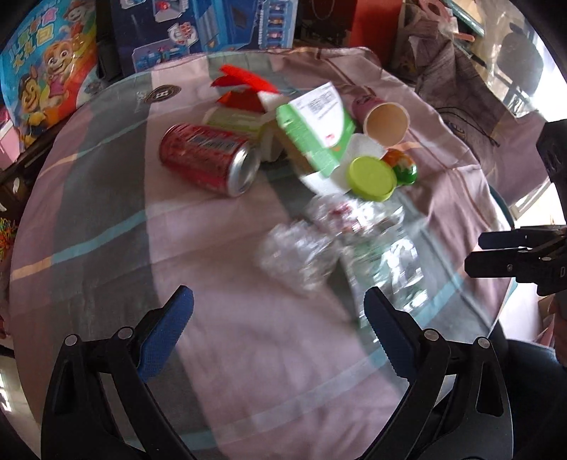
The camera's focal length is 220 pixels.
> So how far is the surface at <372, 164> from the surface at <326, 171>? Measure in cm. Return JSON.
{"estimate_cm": 8.0}
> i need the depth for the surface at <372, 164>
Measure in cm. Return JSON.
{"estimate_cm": 21.3}
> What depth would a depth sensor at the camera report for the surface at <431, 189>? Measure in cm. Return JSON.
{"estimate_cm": 23.7}
